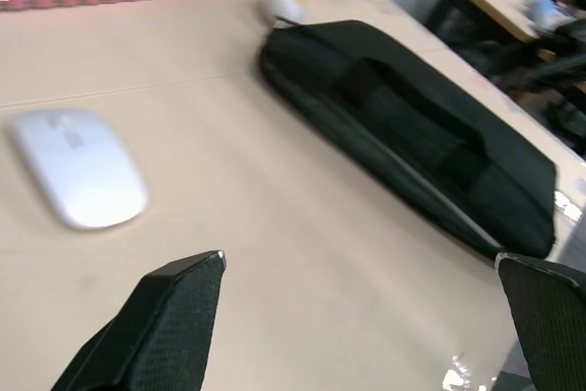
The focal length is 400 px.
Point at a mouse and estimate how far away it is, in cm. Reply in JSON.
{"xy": [78, 167], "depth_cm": 26.8}
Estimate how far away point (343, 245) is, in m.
0.327
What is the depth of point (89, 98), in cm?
32.4
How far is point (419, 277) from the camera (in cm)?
33.6
